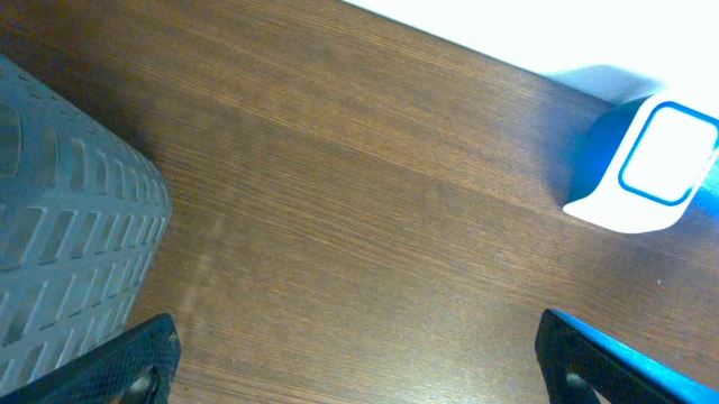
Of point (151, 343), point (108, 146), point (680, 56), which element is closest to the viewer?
point (151, 343)

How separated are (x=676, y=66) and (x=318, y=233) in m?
0.380

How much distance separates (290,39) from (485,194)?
265 mm

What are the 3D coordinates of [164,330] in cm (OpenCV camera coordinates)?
(-4.8, 3.2, 8.9)

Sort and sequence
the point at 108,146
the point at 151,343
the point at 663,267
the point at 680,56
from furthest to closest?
the point at 663,267 → the point at 680,56 → the point at 108,146 → the point at 151,343

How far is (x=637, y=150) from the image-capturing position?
332mm

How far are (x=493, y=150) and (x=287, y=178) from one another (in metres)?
0.224

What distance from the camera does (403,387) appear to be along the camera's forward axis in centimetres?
36.7

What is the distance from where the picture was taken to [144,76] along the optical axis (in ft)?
1.188

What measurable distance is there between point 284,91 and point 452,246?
0.238 metres

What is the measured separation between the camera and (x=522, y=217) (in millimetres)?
395

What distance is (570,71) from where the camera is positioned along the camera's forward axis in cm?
39.4

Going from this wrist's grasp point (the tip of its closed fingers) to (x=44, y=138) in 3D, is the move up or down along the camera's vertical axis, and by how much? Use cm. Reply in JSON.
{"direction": "up", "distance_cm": 6.0}

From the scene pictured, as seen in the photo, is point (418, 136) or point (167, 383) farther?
point (418, 136)

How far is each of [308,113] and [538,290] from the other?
0.309 metres

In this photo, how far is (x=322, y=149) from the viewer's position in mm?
377

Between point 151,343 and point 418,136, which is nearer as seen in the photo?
point 151,343

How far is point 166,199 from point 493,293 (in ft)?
1.105

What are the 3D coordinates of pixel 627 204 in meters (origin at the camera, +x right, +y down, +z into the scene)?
(0.255, 0.002, 0.344)

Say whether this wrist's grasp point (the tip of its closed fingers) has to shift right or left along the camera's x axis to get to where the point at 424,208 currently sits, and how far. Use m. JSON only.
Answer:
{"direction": "right", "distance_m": 0.068}

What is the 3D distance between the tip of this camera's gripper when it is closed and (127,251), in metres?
0.225

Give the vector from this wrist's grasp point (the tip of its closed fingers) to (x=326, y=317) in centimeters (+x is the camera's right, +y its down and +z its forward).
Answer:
(-3.3, 8.1, 26.9)

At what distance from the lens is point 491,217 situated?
1.284ft

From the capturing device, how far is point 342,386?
1.183 feet

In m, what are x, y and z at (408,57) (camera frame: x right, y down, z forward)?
(0.052, -0.157, 0.395)

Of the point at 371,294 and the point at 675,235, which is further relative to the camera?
the point at 675,235

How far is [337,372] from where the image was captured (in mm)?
361
